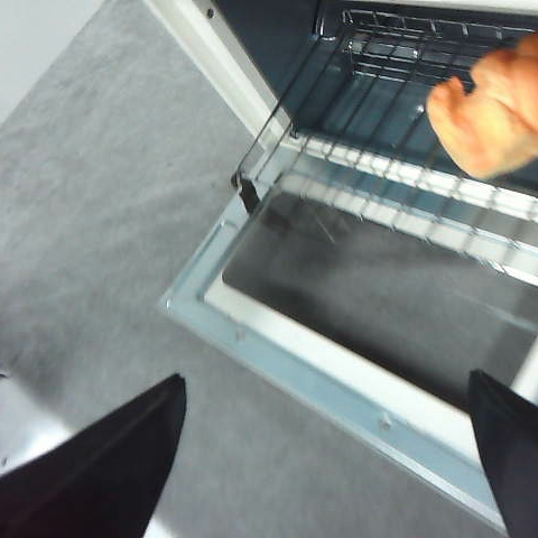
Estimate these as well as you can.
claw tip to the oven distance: 10.2 in.
